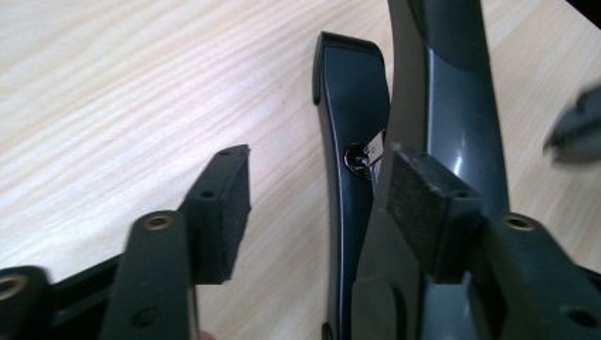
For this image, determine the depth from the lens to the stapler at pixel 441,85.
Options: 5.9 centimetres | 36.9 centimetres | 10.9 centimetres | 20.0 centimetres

10.9 centimetres

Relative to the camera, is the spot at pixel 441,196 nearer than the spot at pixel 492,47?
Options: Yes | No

Yes

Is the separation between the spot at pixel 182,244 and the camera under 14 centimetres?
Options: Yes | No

Yes

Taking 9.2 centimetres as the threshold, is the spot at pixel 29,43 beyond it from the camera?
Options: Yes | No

Yes

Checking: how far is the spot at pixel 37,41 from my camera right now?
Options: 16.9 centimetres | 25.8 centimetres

16.9 centimetres

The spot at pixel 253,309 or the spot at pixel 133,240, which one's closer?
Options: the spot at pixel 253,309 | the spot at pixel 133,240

the spot at pixel 133,240

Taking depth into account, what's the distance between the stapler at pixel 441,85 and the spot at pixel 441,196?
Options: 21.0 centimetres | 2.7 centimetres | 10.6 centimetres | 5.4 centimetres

5.4 centimetres

